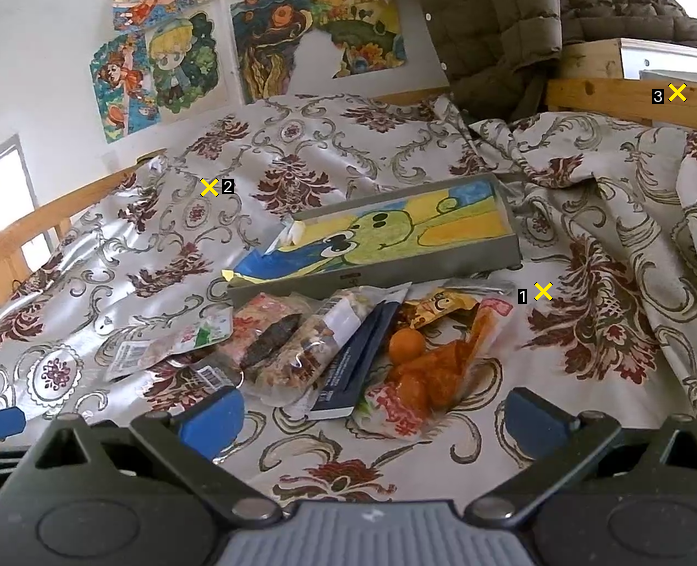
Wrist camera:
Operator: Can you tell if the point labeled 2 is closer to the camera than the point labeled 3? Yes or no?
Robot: no
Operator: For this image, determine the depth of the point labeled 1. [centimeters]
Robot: 35 centimetres
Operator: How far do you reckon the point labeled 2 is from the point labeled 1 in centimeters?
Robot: 67 centimetres
